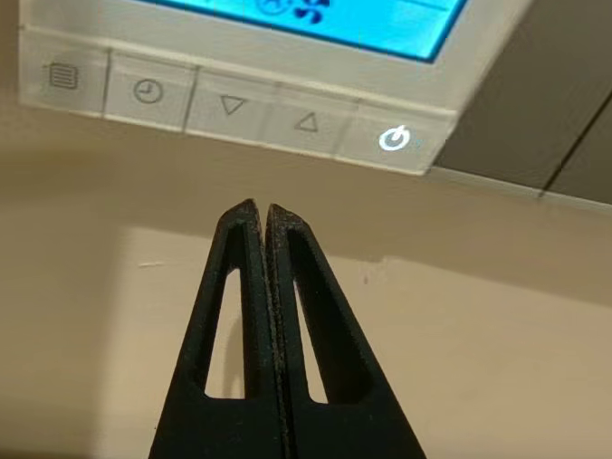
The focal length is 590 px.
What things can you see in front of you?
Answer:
I can see a wall-mounted control panel with a screen and a row of buttons, a beige wall, some dark tiles, and my black gripper fingers.
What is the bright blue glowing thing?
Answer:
It is the lit display screen of a control panel.
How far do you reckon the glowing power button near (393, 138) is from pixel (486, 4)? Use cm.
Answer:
2.9
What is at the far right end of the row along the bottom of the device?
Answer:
A lit power button
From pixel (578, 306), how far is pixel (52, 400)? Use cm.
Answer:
18.5
